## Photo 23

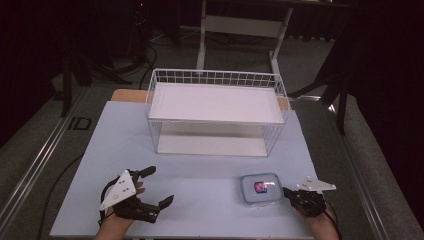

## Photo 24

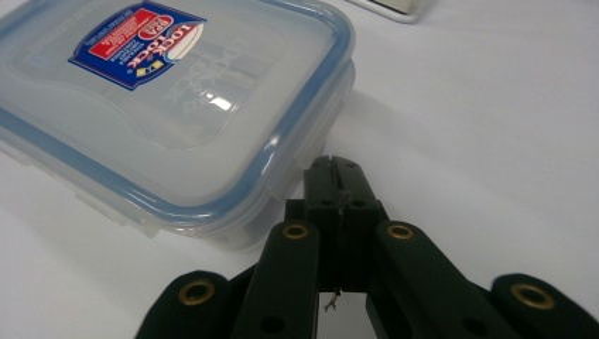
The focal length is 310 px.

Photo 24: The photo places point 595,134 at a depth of 0.150 metres.
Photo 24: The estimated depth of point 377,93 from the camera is 0.163 metres.
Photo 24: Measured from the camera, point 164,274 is 0.120 metres away.
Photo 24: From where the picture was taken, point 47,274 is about 0.120 metres away.
